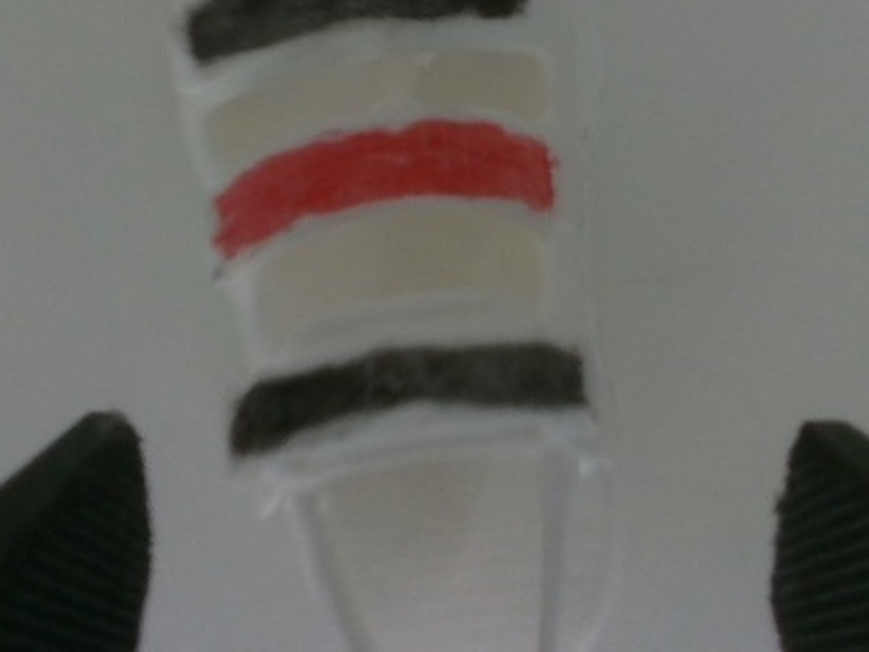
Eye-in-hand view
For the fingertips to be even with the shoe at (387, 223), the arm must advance two inches.
